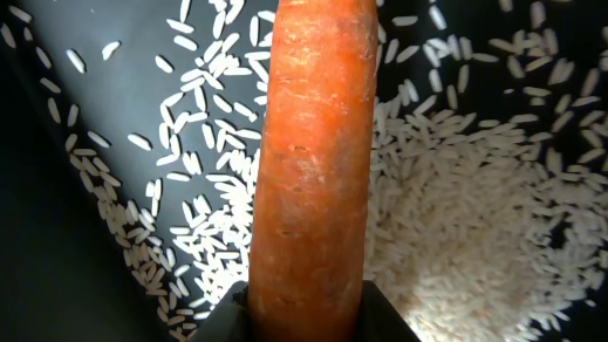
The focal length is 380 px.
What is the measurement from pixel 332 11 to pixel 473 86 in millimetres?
53

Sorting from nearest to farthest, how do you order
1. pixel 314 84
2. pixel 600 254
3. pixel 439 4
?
1. pixel 314 84
2. pixel 439 4
3. pixel 600 254

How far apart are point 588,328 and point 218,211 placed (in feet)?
0.428

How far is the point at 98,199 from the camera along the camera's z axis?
115mm

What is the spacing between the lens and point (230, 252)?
0.120 metres

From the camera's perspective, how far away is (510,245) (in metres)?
0.120

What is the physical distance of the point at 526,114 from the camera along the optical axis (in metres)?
0.107

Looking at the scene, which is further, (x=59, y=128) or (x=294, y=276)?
(x=59, y=128)

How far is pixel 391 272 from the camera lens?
0.123 m

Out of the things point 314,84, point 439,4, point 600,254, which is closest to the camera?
point 314,84

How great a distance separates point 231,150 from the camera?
0.110 meters

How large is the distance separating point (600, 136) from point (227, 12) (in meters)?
0.110

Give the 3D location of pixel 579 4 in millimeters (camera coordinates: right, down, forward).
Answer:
(71, -43, 98)

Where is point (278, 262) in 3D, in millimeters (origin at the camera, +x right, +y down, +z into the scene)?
(-5, 18, 73)

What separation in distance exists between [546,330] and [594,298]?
0.019m

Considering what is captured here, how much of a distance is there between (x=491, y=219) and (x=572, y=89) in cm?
4.3

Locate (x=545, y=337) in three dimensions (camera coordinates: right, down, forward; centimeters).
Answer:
(8.3, 5.7, 13.1)

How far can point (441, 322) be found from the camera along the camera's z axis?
0.424 ft

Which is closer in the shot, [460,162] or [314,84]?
[314,84]

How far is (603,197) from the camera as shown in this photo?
0.378 ft

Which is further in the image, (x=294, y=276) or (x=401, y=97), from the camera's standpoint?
(x=401, y=97)

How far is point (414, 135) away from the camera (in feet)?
0.355

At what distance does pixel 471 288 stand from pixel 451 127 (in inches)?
2.18
